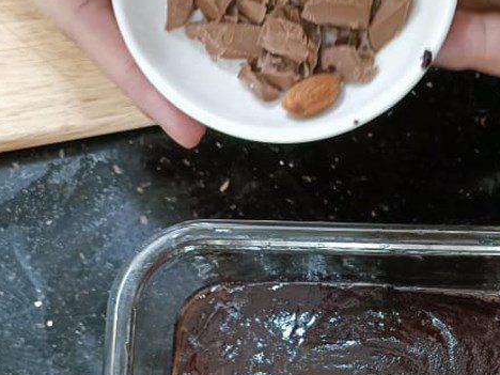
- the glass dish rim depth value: 18.0 in.
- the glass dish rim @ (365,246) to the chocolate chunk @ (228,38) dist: 3.4 in.
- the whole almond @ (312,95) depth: 16.5 in.
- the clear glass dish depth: 18.2 in.
